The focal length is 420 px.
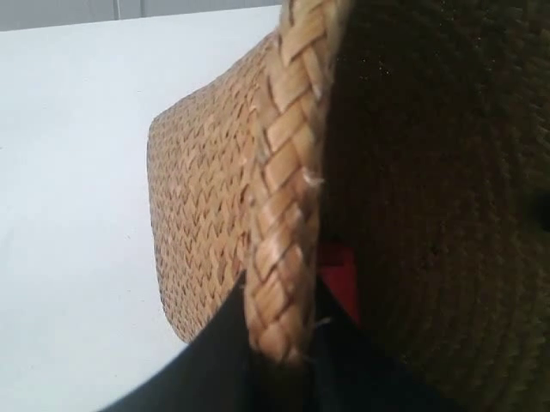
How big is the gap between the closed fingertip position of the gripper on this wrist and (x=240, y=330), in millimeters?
37

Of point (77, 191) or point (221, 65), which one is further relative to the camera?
point (221, 65)

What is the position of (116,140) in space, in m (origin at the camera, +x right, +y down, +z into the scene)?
(-0.192, -0.057, 0.520)

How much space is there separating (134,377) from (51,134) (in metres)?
0.300

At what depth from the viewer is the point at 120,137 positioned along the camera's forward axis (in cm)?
52.4

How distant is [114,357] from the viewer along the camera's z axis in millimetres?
378

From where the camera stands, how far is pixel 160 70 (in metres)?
0.608

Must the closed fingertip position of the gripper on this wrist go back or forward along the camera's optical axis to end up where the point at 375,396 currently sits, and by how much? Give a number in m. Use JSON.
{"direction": "back", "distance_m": 0.057}

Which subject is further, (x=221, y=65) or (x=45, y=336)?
(x=221, y=65)

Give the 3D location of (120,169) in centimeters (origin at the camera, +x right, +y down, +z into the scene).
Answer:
(-17.8, -2.1, 49.6)

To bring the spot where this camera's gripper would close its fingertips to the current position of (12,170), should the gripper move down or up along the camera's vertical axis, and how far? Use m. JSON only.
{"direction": "up", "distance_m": 0.050}

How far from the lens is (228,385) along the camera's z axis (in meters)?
0.065

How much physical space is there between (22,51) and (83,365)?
0.430 meters

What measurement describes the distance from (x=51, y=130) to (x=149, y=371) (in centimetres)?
30.6

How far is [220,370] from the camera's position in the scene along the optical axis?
0.230ft

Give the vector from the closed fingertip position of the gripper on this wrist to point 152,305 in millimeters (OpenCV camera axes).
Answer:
(-119, 83, 291)

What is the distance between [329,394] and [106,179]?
1.530ft

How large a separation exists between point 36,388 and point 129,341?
3.09 inches

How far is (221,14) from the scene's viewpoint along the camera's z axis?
2.367ft

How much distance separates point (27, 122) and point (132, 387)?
1.095 ft

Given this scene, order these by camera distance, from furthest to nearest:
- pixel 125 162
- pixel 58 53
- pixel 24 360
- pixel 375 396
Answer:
pixel 58 53 → pixel 125 162 → pixel 24 360 → pixel 375 396

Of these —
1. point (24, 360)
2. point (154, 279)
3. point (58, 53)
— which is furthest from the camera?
point (58, 53)

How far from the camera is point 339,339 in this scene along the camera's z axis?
80mm

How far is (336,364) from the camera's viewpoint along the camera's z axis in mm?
72

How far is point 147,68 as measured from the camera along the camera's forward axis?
0.606 m

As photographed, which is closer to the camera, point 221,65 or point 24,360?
point 24,360

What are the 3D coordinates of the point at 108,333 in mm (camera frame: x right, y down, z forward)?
(-150, 134, 389)
